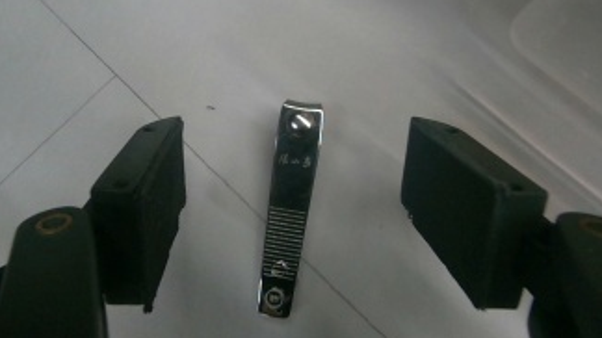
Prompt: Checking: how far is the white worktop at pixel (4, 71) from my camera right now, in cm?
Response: 13.1

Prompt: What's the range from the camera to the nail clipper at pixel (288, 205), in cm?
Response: 10.8

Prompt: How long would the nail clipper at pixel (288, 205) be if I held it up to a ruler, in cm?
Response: 5.7

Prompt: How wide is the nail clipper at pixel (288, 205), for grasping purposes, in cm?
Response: 1.0

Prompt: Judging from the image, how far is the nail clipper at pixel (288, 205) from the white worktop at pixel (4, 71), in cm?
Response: 10.2

